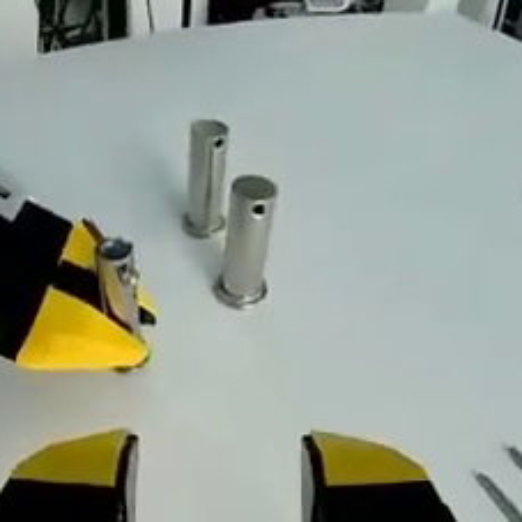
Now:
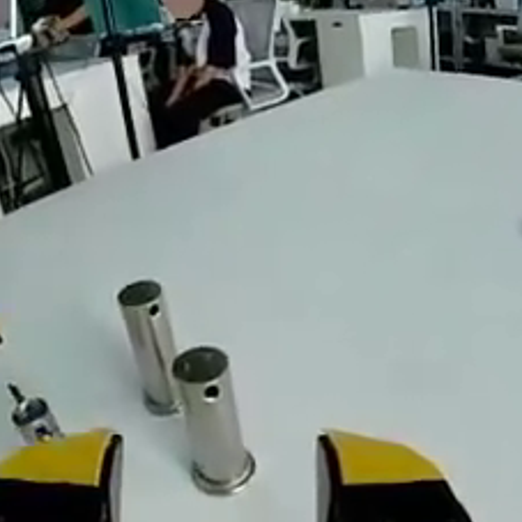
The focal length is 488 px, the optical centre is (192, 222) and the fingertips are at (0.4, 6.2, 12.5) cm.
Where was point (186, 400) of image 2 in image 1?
[235, 214]
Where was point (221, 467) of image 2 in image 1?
[241, 286]
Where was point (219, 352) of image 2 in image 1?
[270, 182]
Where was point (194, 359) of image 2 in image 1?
[249, 183]
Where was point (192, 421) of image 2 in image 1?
[232, 234]
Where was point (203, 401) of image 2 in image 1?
[250, 216]
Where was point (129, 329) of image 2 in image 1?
[191, 158]
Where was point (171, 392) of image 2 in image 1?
[211, 217]
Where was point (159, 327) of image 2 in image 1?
[217, 160]
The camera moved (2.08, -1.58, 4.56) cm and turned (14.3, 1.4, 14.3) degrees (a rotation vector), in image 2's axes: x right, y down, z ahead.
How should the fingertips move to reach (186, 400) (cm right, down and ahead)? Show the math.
Same point in image 1: (235, 214)
Lens distortion: too large to triangulate
Depth by eye ≈ 15.8 cm
Right of the camera ≈ -0.2 cm
Down from the camera ≈ 6.0 cm
Offset = (right, down, depth) - fingertips = (-0.2, 6.0, 15.8) - (0.4, 6.2, 12.5) = (-0.6, -0.2, 3.3) cm
Would closing now pinch that exact spot? no
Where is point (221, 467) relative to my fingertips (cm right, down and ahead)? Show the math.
Same point in image 1: (241, 286)
Lens distortion: too large to triangulate
Depth by eye ≈ 17.1 cm
Right of the camera ≈ 1.1 cm
Down from the camera ≈ 9.5 cm
Offset = (right, down, depth) - fingertips = (1.1, 9.5, 17.1) - (0.4, 6.2, 12.5) = (0.7, 3.3, 4.6) cm
Would closing now pinch that exact spot? no
